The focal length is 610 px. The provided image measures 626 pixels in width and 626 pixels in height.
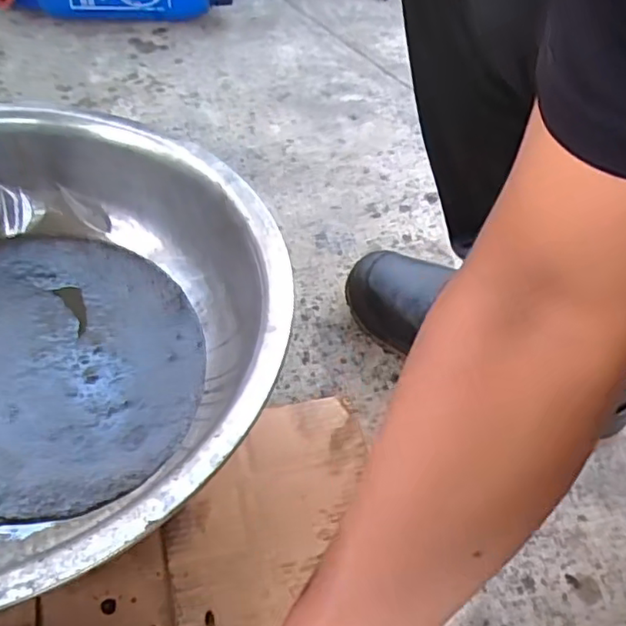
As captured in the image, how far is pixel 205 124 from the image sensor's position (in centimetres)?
87.4

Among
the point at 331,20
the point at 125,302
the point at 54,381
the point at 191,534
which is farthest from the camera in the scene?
the point at 331,20

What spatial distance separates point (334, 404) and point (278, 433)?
6.3 cm

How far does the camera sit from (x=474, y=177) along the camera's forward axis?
1.584 ft

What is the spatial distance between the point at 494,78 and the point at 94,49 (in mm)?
814

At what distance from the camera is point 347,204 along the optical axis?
80.0cm

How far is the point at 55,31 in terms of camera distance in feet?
3.288

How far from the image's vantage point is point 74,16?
3.305ft

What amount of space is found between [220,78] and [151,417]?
618 millimetres

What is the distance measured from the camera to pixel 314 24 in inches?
43.03

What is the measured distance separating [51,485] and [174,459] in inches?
4.05

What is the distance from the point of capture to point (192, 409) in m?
0.577

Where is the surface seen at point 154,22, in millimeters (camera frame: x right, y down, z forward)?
(-276, -505, 1025)

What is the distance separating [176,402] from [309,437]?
0.129 meters

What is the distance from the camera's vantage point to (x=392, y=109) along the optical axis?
3.096 feet

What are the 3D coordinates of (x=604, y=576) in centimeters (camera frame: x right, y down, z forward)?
(24.5, 22.1, 54.1)

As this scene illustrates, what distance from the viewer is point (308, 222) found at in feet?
2.530

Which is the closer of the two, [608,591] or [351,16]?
[608,591]

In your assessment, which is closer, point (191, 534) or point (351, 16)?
point (191, 534)

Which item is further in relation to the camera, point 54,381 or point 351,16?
point 351,16

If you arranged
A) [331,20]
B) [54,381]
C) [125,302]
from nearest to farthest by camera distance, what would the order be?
[54,381] → [125,302] → [331,20]

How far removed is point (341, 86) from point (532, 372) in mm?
803

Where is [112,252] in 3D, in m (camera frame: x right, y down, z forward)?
(-0.227, -0.069, 0.683)
